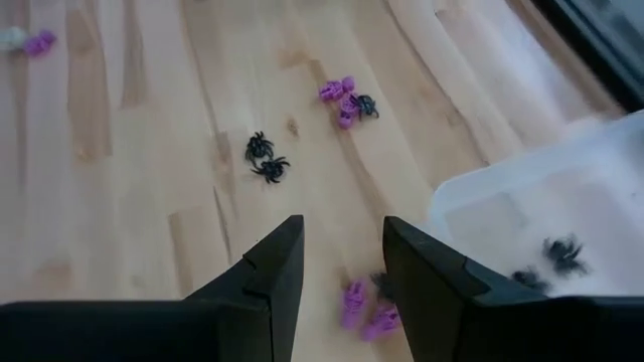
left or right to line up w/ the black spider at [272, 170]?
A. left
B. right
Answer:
A.
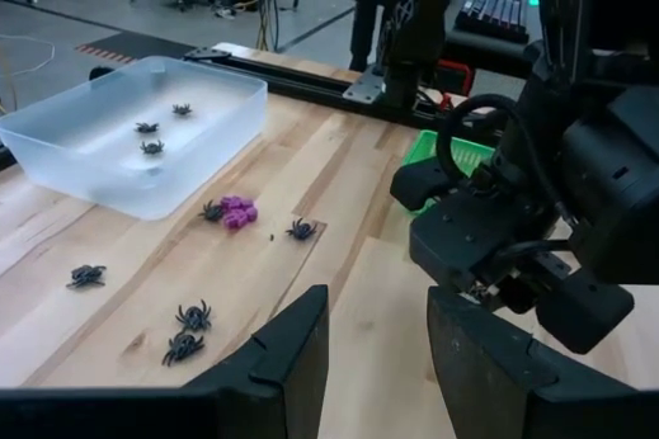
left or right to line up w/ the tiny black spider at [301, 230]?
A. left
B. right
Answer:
A.
